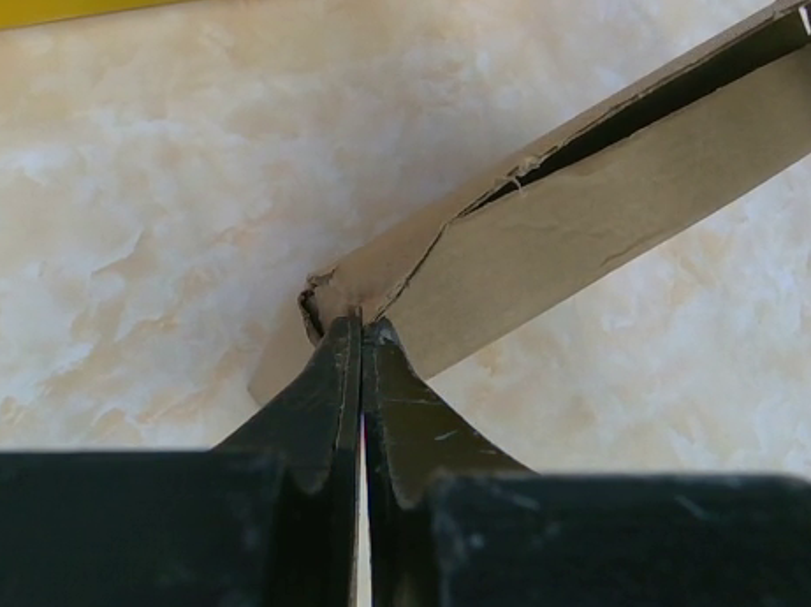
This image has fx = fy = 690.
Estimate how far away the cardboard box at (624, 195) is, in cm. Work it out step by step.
True size ≈ 3.9 cm
Opposite edges: (578, 117), (653, 244)
Apparent size = √((653 − 578)² + (244 − 117)²) = 147 px
Distance from the camera = focal length × true size ÷ apparent size = 690 × 3.9 ÷ 147 = 18.3 cm
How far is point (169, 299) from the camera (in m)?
0.27
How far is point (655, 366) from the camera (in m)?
0.32
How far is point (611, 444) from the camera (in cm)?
30.6
